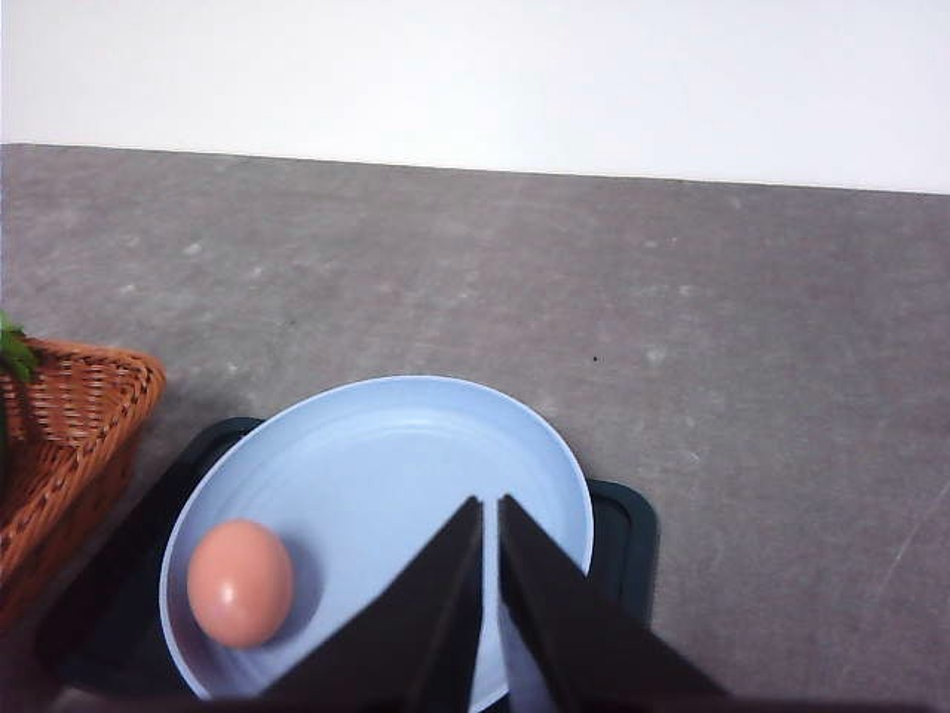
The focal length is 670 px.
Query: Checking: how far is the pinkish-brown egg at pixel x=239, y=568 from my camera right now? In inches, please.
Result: 11.2in
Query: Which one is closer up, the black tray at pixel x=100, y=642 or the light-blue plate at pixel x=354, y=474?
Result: The black tray
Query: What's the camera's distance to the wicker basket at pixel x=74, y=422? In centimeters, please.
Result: 40.1cm
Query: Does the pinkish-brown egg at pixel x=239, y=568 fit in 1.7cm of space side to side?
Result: No
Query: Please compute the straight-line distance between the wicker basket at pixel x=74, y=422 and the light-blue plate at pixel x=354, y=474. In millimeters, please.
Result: 177mm
